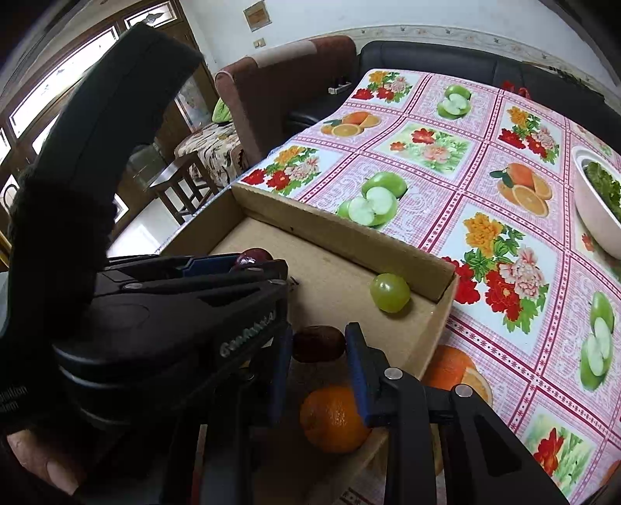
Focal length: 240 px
Q: distance between the point at (440, 99) and the point at (281, 368)? In cm, please. Round it. Answer in JSON.
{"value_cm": 39}
Q: distance between the point at (411, 384) and the point at (418, 101)? In cm, please. Round it. Answer in JSON.
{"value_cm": 37}
Q: distance between the point at (394, 255) and the point at (202, 390)? In cm, please. Round it. Answer in JSON.
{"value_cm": 12}
is the point at (440, 99) closer than 19 cm to the camera
Answer in JSON.
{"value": false}
Estimate depth: the point at (202, 390). In cm, please. Round it. Answer in JSON.
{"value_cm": 5}
What depth does the camera see the point at (281, 368) at? In cm, please. Round it. Answer in JSON.
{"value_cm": 8}
